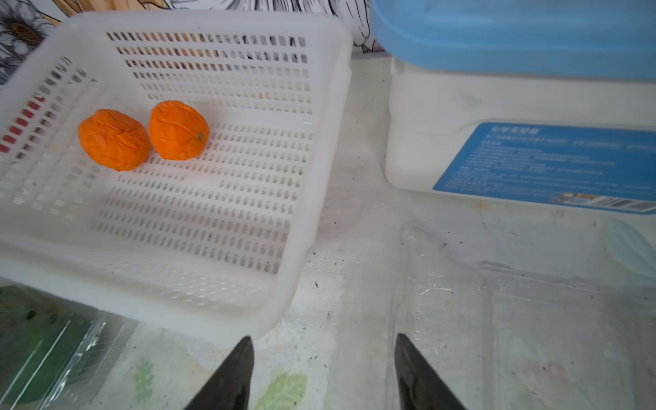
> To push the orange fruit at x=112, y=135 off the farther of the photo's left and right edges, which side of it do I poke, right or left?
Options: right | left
left
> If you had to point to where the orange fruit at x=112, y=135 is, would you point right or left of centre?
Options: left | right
left
